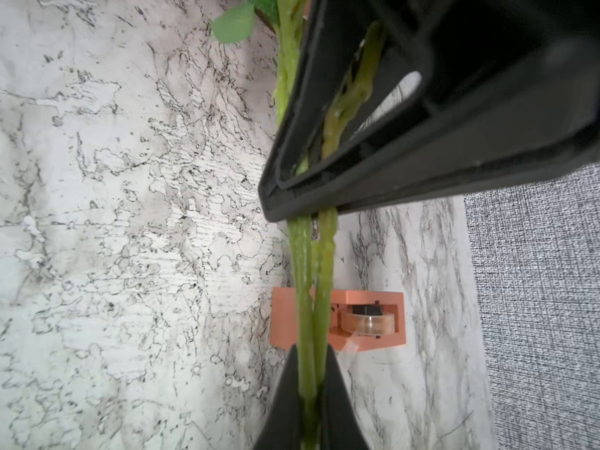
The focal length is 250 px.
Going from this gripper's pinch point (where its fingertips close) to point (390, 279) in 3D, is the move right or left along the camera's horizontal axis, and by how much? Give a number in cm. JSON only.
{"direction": "right", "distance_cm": 11.5}

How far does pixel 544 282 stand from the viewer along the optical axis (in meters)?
0.408

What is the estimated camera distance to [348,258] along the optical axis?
0.944 ft

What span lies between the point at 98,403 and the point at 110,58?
0.209 metres

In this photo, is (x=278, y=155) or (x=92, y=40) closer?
(x=278, y=155)

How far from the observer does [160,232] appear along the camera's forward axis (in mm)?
184

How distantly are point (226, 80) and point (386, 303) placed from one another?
0.242m

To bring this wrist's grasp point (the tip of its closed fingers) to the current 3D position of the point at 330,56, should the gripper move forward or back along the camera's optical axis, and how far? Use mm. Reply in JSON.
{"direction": "back", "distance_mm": 28}

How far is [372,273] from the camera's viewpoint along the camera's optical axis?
1.011ft

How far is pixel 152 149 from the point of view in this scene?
7.45 inches

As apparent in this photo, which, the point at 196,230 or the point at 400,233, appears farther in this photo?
the point at 400,233

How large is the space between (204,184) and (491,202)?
1.750 ft

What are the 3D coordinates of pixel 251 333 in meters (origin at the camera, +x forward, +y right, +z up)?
(0.210, -0.039, -0.082)

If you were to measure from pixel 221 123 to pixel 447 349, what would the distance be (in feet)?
1.393

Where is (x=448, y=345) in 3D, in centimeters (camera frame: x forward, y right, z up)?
(38.3, 23.1, -17.4)

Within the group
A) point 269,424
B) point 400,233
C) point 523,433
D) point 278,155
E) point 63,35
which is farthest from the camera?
point 523,433

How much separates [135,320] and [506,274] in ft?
1.845

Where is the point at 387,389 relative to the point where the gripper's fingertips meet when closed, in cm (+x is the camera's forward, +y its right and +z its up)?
(19.5, 9.7, -13.0)

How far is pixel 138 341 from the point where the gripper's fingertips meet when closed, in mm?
131

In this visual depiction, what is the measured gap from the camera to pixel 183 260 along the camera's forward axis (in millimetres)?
190

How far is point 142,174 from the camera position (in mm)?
183

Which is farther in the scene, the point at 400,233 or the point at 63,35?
the point at 400,233

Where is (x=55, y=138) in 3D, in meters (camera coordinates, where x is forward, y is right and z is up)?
(0.159, -0.149, 0.049)

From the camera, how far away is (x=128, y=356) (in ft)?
0.536

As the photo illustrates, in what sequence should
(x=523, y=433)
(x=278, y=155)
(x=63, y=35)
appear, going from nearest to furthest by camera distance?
(x=278, y=155)
(x=63, y=35)
(x=523, y=433)

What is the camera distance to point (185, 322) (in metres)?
0.184

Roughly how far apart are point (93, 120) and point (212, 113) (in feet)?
0.269
